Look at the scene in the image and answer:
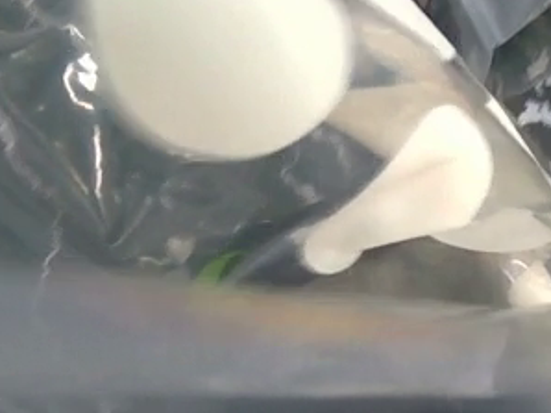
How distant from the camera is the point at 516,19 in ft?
0.48

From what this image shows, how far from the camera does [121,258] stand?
18.9cm

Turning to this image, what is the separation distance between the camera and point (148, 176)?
0.19m

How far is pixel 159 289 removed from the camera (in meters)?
0.18

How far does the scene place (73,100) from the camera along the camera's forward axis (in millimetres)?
188

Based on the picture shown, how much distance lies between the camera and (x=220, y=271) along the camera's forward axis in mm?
183

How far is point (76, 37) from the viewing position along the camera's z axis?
18.9 cm

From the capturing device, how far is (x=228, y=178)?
18.8cm
